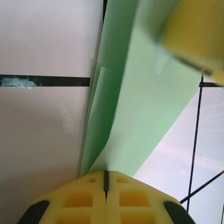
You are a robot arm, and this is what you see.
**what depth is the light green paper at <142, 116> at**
About 10.7 cm

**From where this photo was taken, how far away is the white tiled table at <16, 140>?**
About 6.6 cm

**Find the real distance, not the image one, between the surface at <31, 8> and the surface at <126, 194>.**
About 7.6 cm

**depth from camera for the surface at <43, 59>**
About 6.8 cm

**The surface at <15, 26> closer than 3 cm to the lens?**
No

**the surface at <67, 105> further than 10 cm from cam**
No

